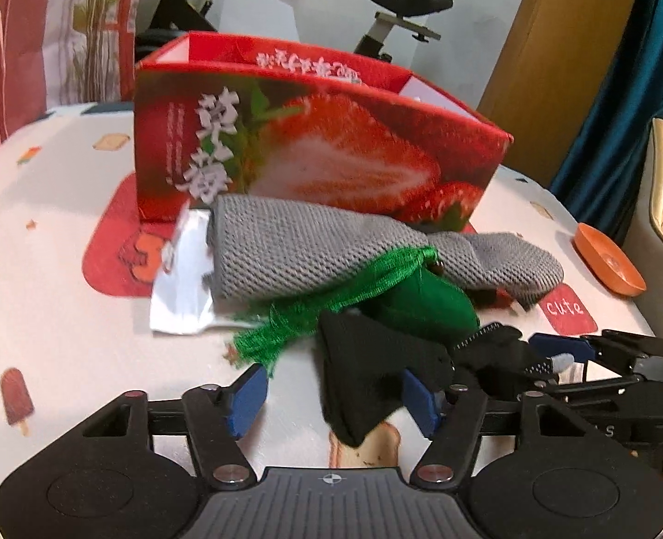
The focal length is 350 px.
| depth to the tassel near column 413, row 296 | 7.5 inches |
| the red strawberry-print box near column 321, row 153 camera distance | 9.4 inches |
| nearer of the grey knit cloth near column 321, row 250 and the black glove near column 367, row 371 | the black glove |
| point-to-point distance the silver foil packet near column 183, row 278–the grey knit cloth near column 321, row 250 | 3.5 inches |
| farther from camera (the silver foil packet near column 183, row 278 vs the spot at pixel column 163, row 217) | the spot at pixel column 163, row 217 |
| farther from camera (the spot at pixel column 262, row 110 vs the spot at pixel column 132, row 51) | the spot at pixel column 132, row 51 |
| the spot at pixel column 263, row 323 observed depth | 7.8 inches |
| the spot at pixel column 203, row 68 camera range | 7.1 inches |
